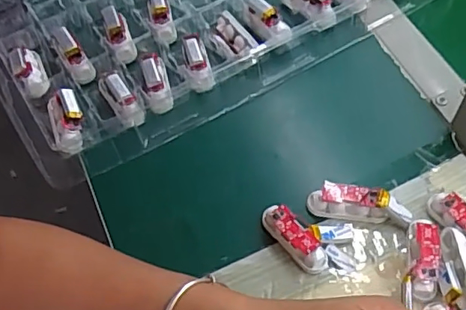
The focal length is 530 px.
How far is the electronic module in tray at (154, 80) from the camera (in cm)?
47.2
